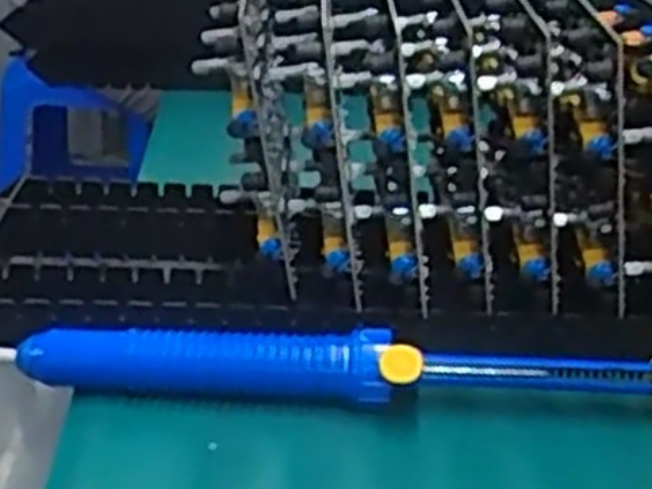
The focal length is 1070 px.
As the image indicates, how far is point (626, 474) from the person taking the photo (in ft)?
1.431

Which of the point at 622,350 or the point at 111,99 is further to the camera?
the point at 111,99

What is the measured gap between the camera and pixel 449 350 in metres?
0.466

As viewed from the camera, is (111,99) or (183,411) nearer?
(183,411)

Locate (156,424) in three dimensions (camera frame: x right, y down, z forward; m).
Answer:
(-0.072, 0.077, 0.461)

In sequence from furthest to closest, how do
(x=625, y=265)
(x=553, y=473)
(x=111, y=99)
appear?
1. (x=111, y=99)
2. (x=625, y=265)
3. (x=553, y=473)

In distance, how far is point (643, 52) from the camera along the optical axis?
47.7 cm

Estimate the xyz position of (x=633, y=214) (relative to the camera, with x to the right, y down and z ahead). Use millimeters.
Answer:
(151, -15, 520)

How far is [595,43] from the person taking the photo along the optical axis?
0.460 meters

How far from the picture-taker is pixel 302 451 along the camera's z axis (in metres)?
0.445

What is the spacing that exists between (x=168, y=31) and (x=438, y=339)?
0.409m

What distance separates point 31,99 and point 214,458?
4.609 feet

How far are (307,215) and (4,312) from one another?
0.143m

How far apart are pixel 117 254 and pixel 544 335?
0.217 metres

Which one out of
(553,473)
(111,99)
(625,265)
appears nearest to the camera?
(553,473)

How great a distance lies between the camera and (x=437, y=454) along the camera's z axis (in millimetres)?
447

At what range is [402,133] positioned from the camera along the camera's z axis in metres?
0.452

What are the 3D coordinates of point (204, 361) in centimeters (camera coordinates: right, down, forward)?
(-5.3, 5.1, 46.9)

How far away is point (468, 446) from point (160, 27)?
469 mm

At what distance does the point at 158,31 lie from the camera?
2.616ft

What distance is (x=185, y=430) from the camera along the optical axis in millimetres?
458

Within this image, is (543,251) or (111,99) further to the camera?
(111,99)

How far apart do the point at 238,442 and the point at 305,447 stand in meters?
0.028
